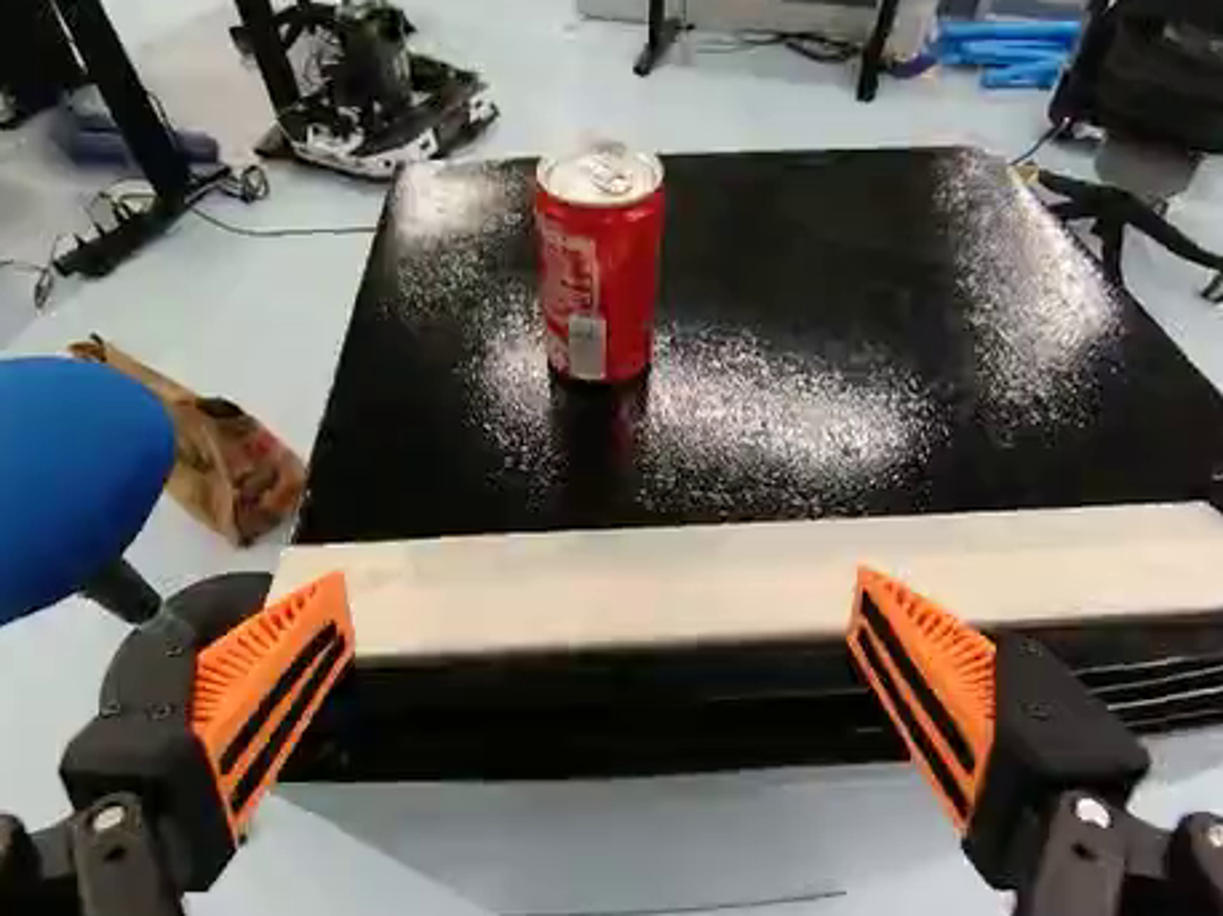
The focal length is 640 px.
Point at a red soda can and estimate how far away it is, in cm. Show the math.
Position in the image: (602, 260)
Endpoints: (599, 145), (599, 383)
Apparent size = 383 - 145 = 238 px
Physical size ≈ 11.0 cm
Depth = focal length × physical size / apparent size = 640 × 11.0 / 238 = 29.6 cm
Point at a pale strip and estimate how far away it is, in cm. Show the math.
Position in the image: (783, 580)
Endpoints: (792, 520), (797, 638)
Apparent size = √((797 - 792)² + (638 - 520)²) = 118 px
Physical size ≈ 5.1 cm
Depth = focal length × physical size / apparent size = 640 × 5.1 / 118 = 27.7 cm
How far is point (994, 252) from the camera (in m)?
0.412
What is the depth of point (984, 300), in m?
0.380
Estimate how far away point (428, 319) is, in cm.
36.1
